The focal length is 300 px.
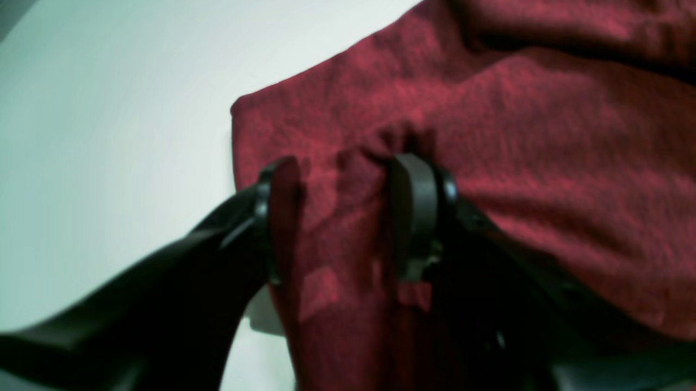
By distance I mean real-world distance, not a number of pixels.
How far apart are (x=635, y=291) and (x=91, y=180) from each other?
24.3cm

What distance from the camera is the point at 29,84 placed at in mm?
175

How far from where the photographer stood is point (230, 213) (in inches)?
3.29

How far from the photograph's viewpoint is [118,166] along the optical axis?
154 mm

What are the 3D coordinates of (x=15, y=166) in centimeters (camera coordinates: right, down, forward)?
(-20.3, -1.9, 17.2)

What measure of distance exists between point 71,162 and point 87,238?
4.5cm

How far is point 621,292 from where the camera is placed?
0.093 meters

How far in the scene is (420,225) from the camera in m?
0.081

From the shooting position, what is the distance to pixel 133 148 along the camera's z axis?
0.502ft

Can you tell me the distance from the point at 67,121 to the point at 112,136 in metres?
0.037

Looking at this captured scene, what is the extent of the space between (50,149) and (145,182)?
0.243 feet

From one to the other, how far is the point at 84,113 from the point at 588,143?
243 millimetres

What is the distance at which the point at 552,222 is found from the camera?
0.335 ft

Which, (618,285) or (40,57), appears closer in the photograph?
(618,285)

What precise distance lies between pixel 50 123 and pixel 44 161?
2.2 cm

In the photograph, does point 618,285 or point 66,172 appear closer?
point 618,285

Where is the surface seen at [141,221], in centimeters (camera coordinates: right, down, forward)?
(-10.7, 1.1, 14.7)

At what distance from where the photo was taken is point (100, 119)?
0.160m

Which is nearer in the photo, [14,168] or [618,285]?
[618,285]

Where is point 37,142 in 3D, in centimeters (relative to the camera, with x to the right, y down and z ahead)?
(-18.6, -3.3, 17.0)

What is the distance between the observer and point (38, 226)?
16.4cm
